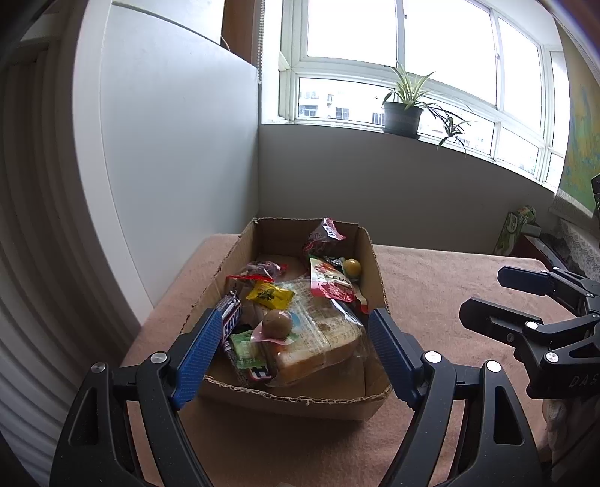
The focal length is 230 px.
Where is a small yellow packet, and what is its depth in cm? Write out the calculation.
Pixel: (269, 294)
Edge pixels: (265, 307), (274, 284)
Apparent size = √((274 − 265)² + (307 − 284)²) = 25 px
True size ≈ 2.5 cm
Depth = focal length × true size ÷ apparent size = 230 × 2.5 ÷ 25 = 23.0 cm
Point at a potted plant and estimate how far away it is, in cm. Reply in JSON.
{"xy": [403, 112], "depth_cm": 60.6}
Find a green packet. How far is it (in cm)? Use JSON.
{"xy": [246, 350], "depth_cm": 18.1}
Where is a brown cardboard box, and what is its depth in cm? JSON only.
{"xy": [311, 407], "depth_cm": 12.4}
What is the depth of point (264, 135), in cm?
69.3
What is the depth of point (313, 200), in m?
0.794
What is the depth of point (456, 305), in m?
0.267
